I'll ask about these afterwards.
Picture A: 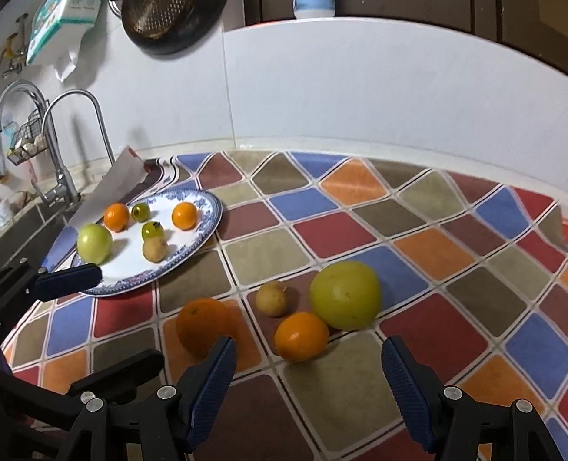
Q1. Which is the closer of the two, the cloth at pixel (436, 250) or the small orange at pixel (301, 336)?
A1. the small orange

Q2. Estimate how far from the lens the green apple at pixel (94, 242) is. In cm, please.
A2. 25.4 centimetres

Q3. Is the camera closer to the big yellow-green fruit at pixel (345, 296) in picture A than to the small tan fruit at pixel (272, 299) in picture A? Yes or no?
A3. yes

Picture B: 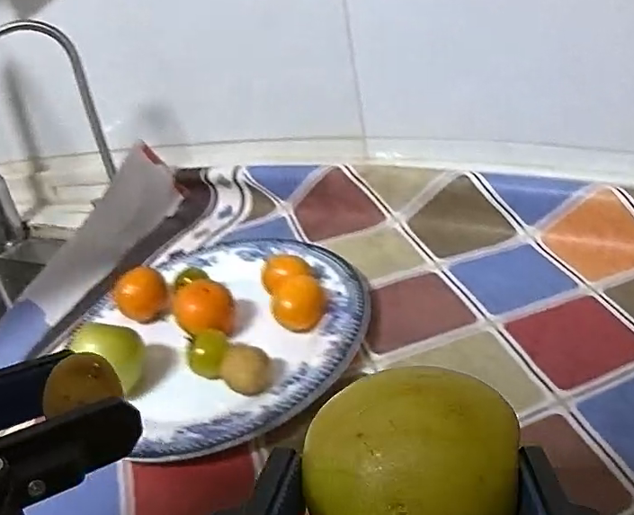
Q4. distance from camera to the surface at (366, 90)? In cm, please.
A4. 44.6 centimetres

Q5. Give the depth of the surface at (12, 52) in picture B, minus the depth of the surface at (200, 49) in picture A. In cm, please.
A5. 27.9 centimetres

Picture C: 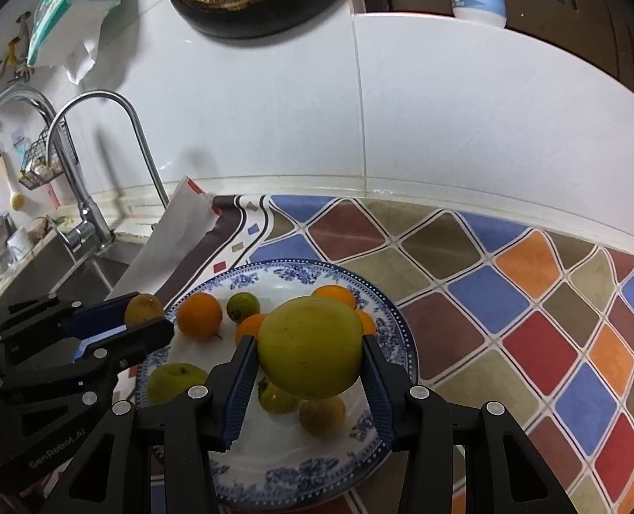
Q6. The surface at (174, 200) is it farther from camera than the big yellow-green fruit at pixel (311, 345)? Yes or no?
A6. yes

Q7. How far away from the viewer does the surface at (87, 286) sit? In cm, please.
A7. 33.3 centimetres

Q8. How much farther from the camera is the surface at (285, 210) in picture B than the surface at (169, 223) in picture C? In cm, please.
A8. 22.1 centimetres

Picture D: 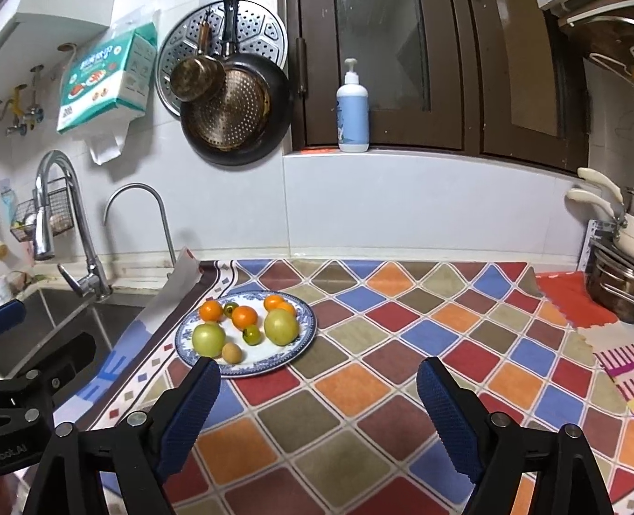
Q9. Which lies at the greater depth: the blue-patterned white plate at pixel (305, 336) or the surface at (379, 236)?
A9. the surface at (379, 236)

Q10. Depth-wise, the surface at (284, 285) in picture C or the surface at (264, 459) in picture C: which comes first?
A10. the surface at (264, 459) in picture C

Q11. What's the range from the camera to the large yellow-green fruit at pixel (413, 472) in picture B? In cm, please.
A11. 9.5 centimetres

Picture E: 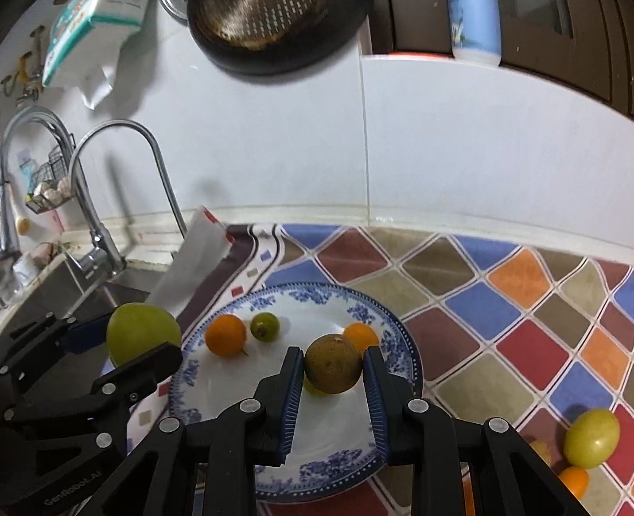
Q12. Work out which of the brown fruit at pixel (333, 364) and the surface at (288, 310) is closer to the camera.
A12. the brown fruit at pixel (333, 364)

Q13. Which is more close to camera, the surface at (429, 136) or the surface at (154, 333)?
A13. the surface at (154, 333)

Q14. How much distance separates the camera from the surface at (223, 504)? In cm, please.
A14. 3.8 centimetres

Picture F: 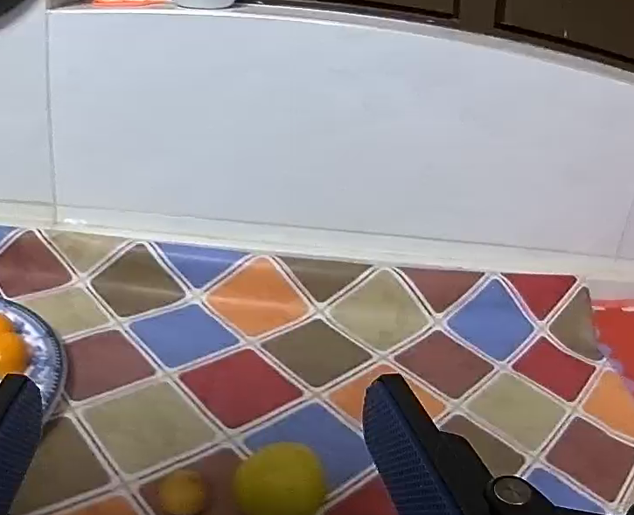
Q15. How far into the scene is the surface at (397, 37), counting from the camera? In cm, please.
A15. 42.2 centimetres

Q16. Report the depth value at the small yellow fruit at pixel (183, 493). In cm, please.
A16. 26.8 centimetres

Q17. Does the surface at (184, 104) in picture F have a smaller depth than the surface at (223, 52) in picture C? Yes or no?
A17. no

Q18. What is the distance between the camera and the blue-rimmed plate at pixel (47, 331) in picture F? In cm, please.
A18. 37.5 centimetres

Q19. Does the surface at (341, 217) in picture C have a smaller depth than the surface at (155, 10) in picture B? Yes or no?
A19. yes

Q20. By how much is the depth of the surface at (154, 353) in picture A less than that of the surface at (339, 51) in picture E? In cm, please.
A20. 12.3 centimetres

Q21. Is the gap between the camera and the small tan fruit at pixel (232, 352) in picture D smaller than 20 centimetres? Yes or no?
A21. no

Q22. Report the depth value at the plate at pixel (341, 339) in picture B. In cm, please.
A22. 31.9 centimetres

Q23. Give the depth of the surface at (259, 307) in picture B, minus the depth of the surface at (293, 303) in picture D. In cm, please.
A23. -10.0 centimetres

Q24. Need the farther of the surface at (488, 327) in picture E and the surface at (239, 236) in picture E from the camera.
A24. the surface at (239, 236) in picture E

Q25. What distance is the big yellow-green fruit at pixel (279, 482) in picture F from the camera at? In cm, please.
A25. 26.5 centimetres

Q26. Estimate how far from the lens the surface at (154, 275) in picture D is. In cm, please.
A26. 63.4 centimetres

